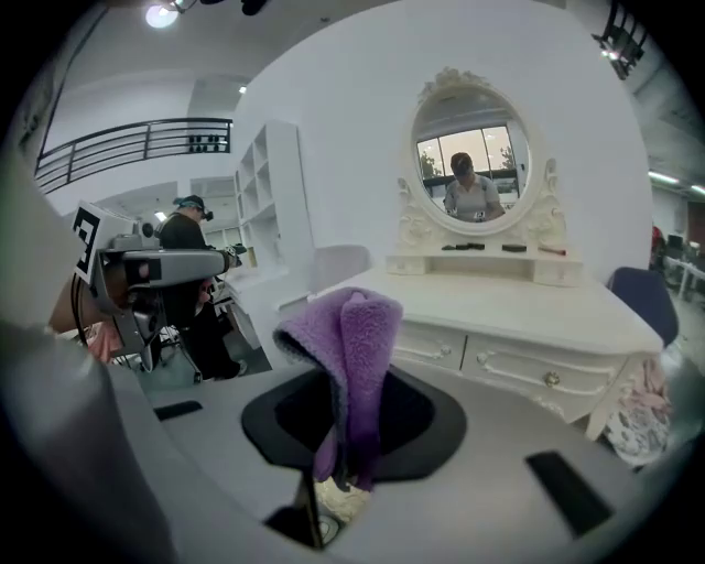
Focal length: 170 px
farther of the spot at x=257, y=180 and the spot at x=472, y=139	the spot at x=257, y=180
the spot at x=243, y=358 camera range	1334 millimeters
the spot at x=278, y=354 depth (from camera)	1066 millimeters
